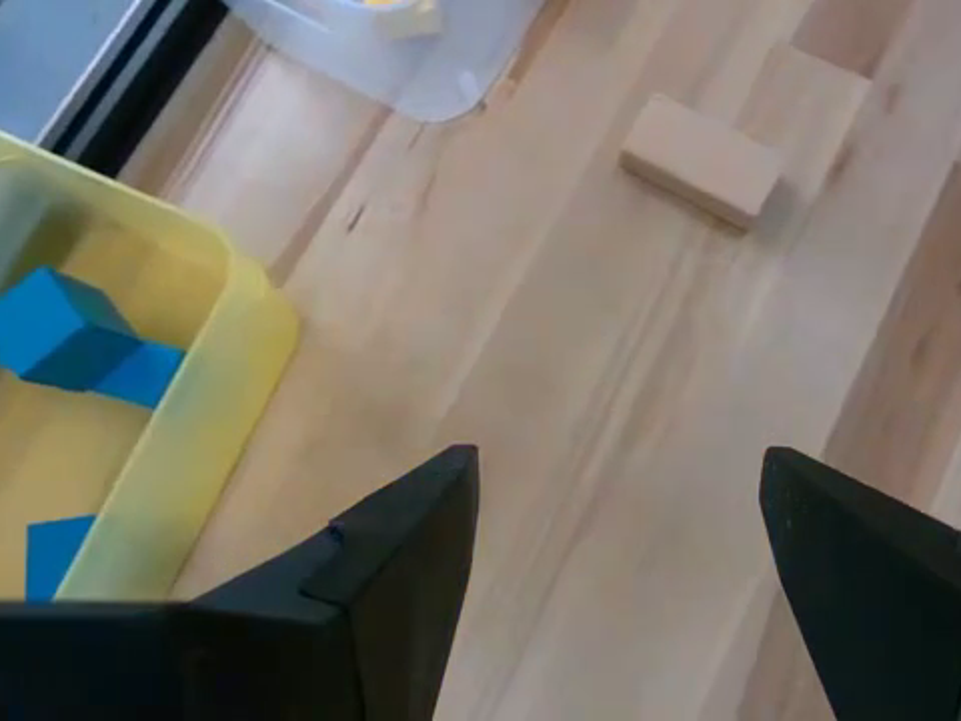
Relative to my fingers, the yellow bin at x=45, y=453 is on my left.
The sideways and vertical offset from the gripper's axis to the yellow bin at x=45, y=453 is 9 inches to the left and 3 inches down.
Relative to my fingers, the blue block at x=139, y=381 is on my left.
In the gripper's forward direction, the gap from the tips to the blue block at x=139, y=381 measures 5 inches.
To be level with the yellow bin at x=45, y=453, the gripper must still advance 5 inches.
